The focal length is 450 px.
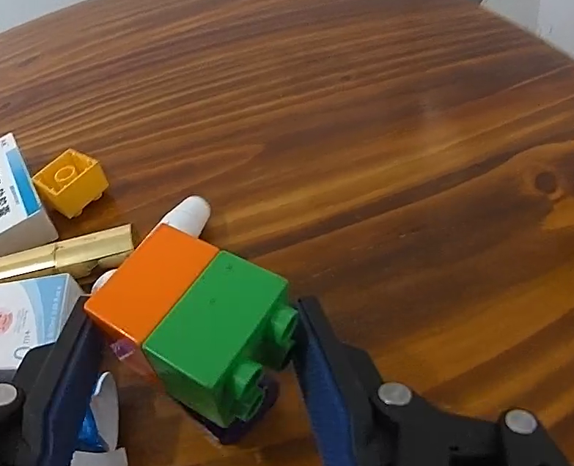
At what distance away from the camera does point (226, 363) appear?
0.090 metres

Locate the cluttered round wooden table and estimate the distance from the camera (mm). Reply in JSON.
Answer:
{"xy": [352, 104], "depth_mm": 286}

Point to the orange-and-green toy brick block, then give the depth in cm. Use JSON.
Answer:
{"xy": [198, 316], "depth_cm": 9.7}

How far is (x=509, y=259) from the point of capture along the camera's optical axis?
18.9cm

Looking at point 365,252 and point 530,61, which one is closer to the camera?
point 365,252

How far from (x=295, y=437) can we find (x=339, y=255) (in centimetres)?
8.5

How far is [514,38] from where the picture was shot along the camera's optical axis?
0.341 meters

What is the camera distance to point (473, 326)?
0.170 metres

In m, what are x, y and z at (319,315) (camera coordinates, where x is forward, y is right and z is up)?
(0.108, 0.008, -0.020)

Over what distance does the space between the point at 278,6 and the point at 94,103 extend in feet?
0.745

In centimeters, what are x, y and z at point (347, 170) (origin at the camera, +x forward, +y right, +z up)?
(24.1, 3.3, 3.3)

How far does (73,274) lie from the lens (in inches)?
7.35

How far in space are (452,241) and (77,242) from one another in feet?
0.568

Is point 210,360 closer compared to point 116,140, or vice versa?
point 210,360

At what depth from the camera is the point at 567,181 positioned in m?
0.218

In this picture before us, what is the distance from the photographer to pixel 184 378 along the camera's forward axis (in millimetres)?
90

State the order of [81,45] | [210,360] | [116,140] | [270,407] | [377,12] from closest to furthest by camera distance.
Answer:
[210,360], [270,407], [116,140], [377,12], [81,45]

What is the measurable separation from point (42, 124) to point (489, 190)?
1.074 feet

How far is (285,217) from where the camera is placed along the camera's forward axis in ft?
0.728
